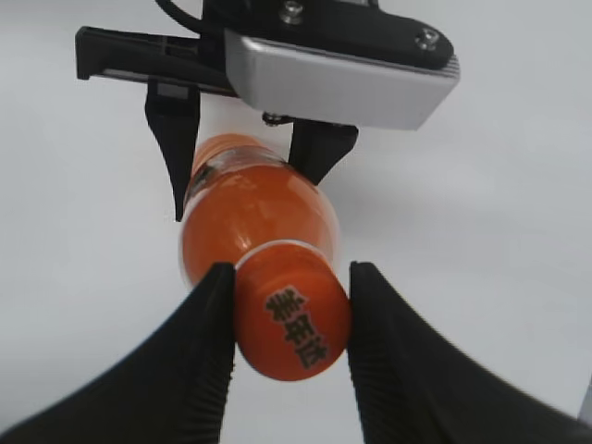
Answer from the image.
Q: What's farther from the viewpoint: the orange cap at (291, 324) or point (85, 324)?
A: point (85, 324)
Q: which one is more distant point (425, 361) or point (146, 167)
A: point (146, 167)
Q: Looking at this photo, what's the depth of point (274, 199)?
A: roughly 16.6 cm
